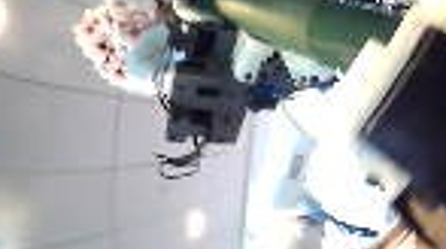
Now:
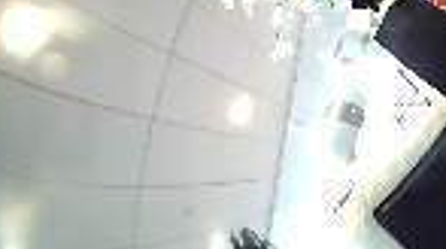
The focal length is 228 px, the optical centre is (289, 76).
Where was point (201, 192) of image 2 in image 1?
[178, 171]
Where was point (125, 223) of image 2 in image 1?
[106, 209]
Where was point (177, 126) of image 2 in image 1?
[149, 105]
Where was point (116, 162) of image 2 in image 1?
[90, 147]
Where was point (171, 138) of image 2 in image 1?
[143, 118]
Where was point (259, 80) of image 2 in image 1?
hidden
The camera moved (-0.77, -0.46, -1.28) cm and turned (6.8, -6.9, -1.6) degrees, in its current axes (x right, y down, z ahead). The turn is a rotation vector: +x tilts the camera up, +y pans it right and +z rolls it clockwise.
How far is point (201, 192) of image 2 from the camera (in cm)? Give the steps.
In image 1: (178, 171)
Lens distortion: too large to triangulate
Depth ~ 188.4 cm
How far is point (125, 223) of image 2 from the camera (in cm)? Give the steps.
In image 1: (106, 209)
Lens distortion: too large to triangulate
Depth ~ 123.4 cm
